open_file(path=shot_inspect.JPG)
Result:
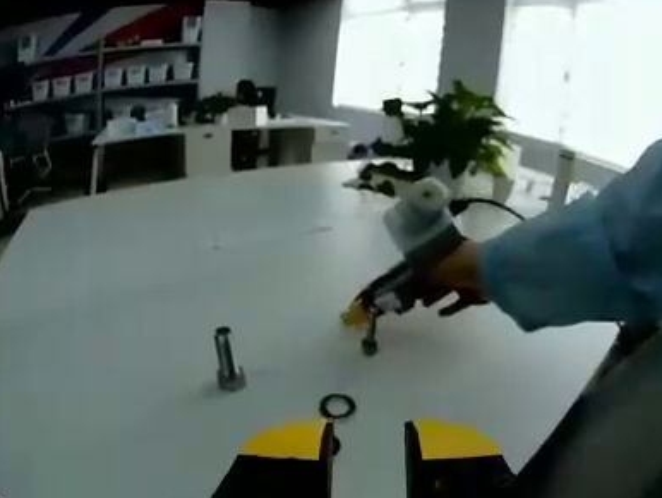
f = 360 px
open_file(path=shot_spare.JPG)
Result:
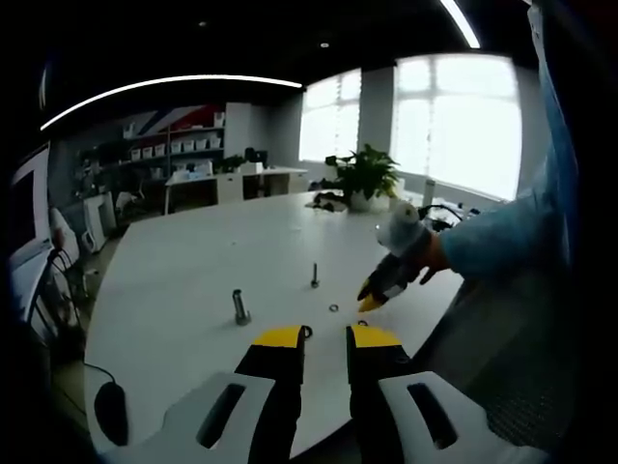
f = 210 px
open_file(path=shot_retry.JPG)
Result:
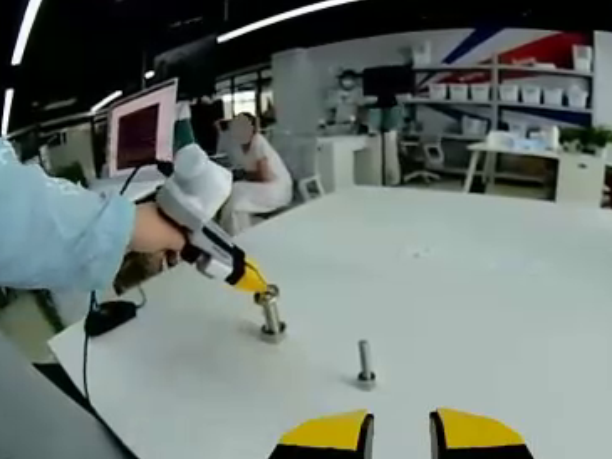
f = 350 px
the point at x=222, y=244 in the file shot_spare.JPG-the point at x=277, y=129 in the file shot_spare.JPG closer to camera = the point at x=222, y=244 in the file shot_spare.JPG
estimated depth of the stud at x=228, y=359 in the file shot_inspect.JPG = 33.2 cm
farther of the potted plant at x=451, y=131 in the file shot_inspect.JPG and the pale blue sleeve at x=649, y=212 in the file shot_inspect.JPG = the potted plant
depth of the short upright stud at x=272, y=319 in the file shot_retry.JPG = 46.2 cm
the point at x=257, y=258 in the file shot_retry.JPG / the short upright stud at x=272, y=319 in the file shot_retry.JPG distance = 31.0 cm
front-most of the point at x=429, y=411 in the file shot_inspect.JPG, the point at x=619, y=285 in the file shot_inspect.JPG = the point at x=619, y=285 in the file shot_inspect.JPG
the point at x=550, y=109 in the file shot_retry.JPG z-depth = 400.8 cm
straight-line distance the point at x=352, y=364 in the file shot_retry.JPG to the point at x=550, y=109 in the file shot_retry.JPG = 529.0 cm
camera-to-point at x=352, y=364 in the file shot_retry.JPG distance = 39.9 cm
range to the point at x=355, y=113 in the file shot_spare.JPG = 296.3 cm
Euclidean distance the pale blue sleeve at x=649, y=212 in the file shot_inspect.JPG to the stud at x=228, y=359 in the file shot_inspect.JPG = 39.1 cm
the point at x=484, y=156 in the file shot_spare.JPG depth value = 161.5 cm
